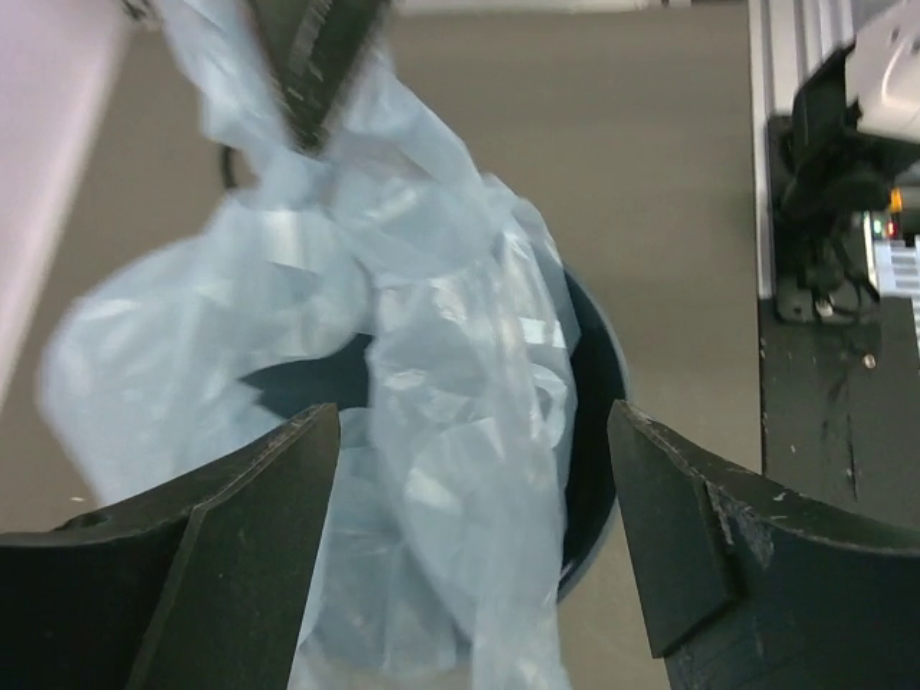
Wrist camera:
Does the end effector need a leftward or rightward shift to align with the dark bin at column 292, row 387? Left.
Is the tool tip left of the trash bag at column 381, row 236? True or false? False.
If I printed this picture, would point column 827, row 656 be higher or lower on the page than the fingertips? Lower.
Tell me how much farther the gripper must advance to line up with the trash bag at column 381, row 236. 96 mm.
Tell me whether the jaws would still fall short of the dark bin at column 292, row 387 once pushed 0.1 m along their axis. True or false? False.
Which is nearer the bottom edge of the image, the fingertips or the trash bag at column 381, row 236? The fingertips.
